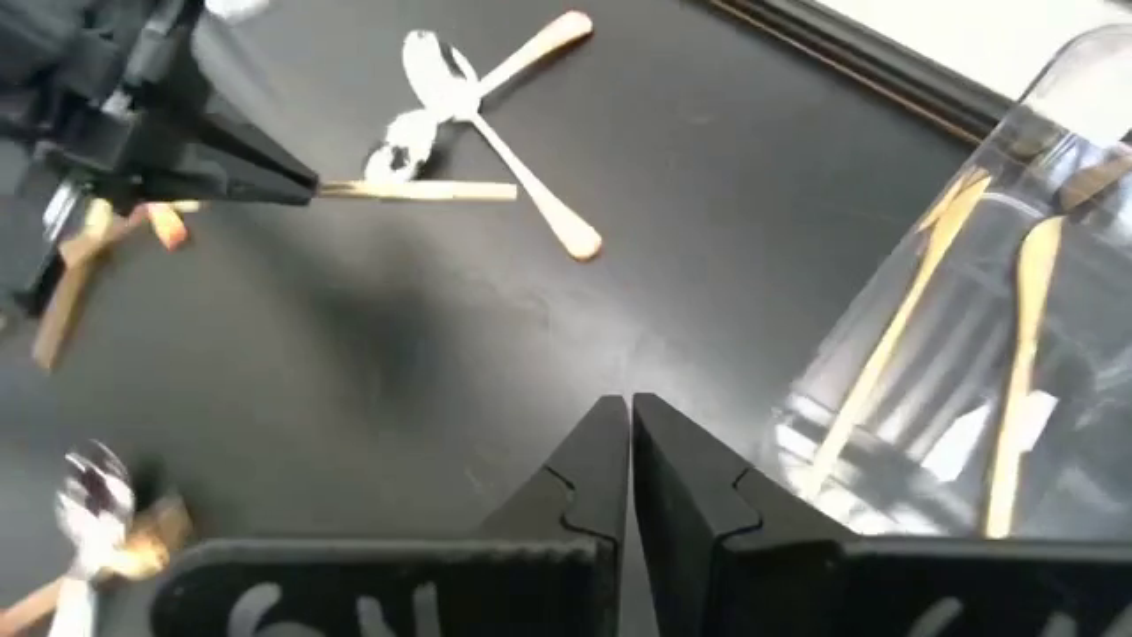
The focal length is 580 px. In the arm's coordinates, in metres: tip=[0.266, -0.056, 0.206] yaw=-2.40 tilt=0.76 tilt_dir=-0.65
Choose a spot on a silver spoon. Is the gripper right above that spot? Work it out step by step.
Silver spoon: pixel (96, 494)
Where the gripper would land: (660, 504)
Error right in the picture: about -0.307 m
Error up in the picture: about 0.005 m
Picture right, in the arm's axes = (cos(yaw), sin(yaw)) = (cos(-2.40), sin(-2.40)) = (-0.737, -0.675)
Picture up, in the arm's axes = (-sin(yaw), cos(yaw)) = (0.675, -0.737)
Move = error right * picture right + error up * picture up = -0.307 * (-0.737, -0.675) + 0.005 * (0.675, -0.737) = (0.230, 0.204) m
Target = tip + move = (0.266, -0.056) + (0.230, 0.204) = (0.496, 0.148) m
Distance to move = sqrt(0.230^2 + 0.204^2) = 0.307 m
Lined up (within 0.02 m)? 0.307 >= 0.02, so no
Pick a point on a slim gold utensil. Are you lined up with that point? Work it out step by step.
Slim gold utensil: pixel (948, 214)
Where the gripper would land: (660, 504)
Error right in the picture: about 0.177 m
Error up in the picture: about 0.159 m
Picture right, in the arm's axes = (cos(yaw), sin(yaw)) = (cos(-2.40), sin(-2.40)) = (-0.737, -0.675)
Picture up, in the arm's axes = (-sin(yaw), cos(yaw)) = (0.675, -0.737)
Move = error right * picture right + error up * picture up = 0.177 * (-0.737, -0.675) + 0.159 * (0.675, -0.737) = (-0.023, -0.237) m
Target = tip + move = (0.266, -0.056) + (-0.023, -0.237) = (0.243, -0.293) m
Distance to move = sqrt((-0.023)^2 + (-0.237)^2) = 0.238 m
Lined up (within 0.02 m)? 0.238 >= 0.02, so no
